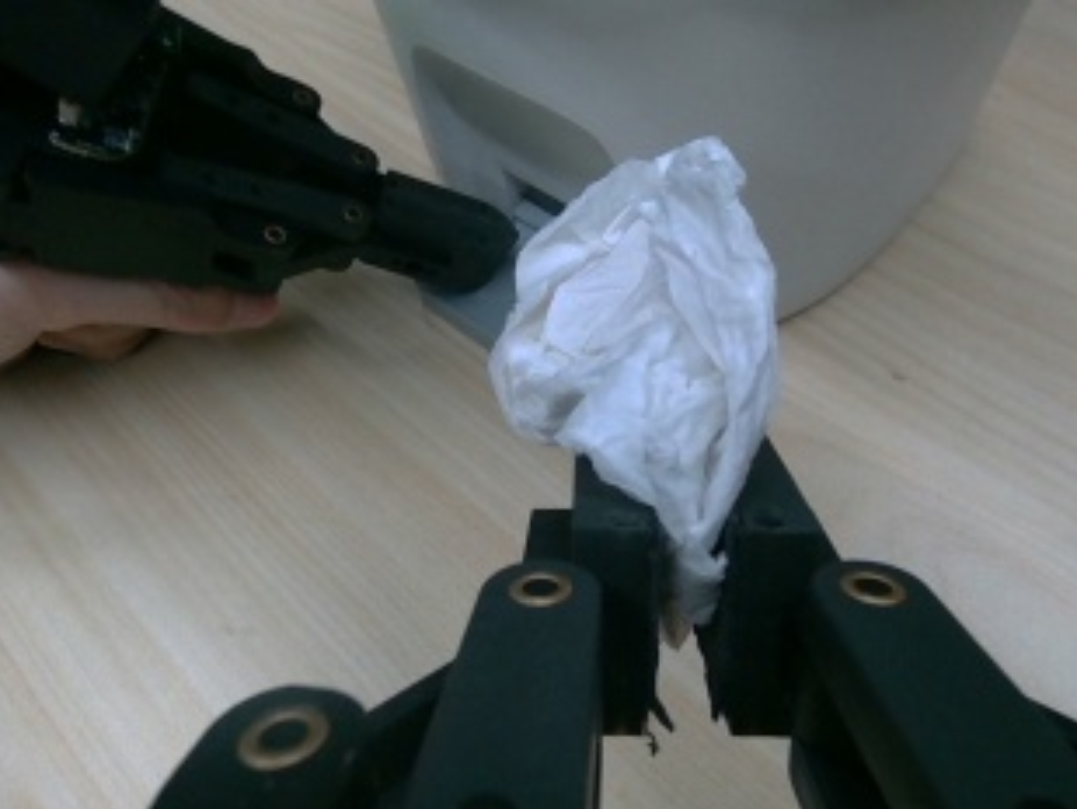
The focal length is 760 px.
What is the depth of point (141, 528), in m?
0.212
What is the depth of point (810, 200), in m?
0.193
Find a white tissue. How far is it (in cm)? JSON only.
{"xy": [639, 343], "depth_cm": 8.9}
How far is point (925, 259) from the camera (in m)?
0.244
